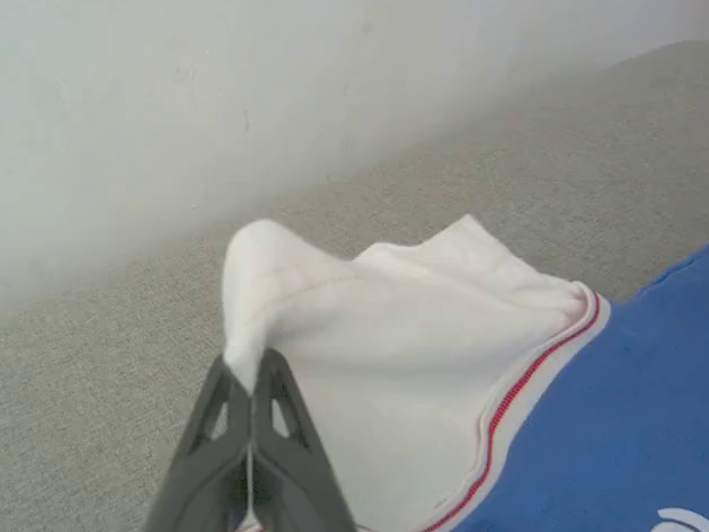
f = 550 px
Which of the two, pixel <596, 200> or pixel <542, 132>, is further from the camera?
A. pixel <596, 200>
B. pixel <542, 132>
B. pixel <542, 132>
From pixel <610, 47>, how far is pixel <542, 132>?
A. 64.9 inches
B. 23.2 inches
C. 13.9 inches
D. 38.8 inches
C. 13.9 inches
Need the farther of pixel <312, 54> and pixel <80, 462> from the camera.
A. pixel <80, 462>
B. pixel <312, 54>
B. pixel <312, 54>
Of pixel <610, 47> and pixel <132, 237>, which sits deeper in the scene?
A. pixel <610, 47>
B. pixel <132, 237>
A. pixel <610, 47>
Tell me the distance from the viewpoint to pixel <345, 100>.
A. 5.9 inches
B. 20.1 inches
C. 10.8 inches
B. 20.1 inches
Taking depth into account, what's the distance between pixel <80, 462> and pixel <596, 200>?
A. 6.2 inches
B. 12.9 inches
B. 12.9 inches
